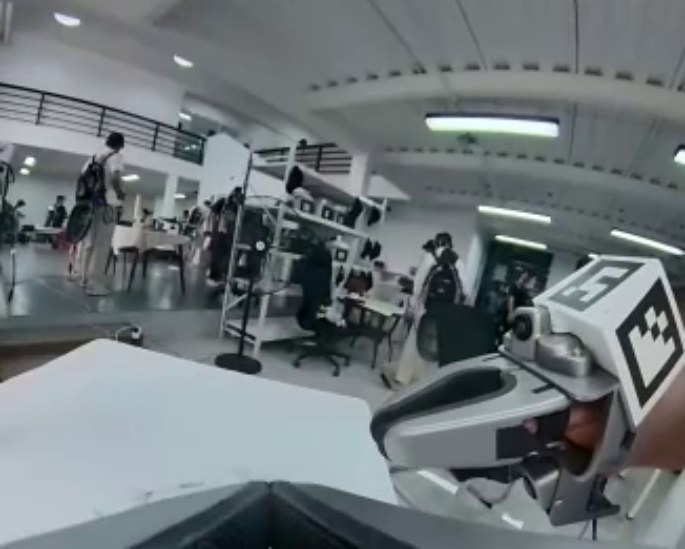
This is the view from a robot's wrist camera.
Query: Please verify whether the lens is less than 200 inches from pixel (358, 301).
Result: yes
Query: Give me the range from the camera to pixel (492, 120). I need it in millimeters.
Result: approx. 2697 millimeters
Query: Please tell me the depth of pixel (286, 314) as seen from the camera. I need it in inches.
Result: approx. 134.6 inches
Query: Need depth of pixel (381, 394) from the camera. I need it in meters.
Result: approx. 2.796 meters
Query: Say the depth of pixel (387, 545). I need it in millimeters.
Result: approx. 56 millimeters
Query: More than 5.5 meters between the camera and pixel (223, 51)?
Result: no
